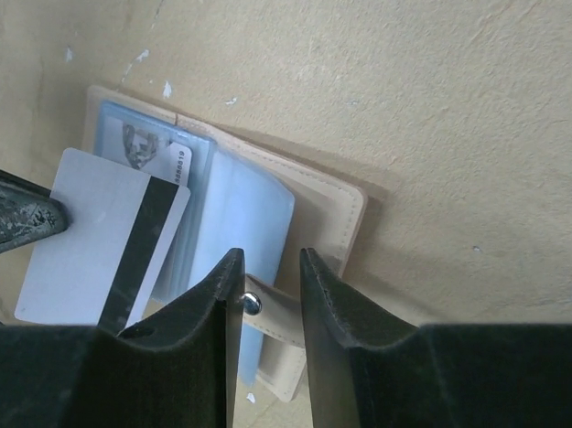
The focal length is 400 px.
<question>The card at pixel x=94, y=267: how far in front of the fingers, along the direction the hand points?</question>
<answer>0.011 m.</answer>
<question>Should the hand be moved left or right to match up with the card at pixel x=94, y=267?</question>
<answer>Left.</answer>
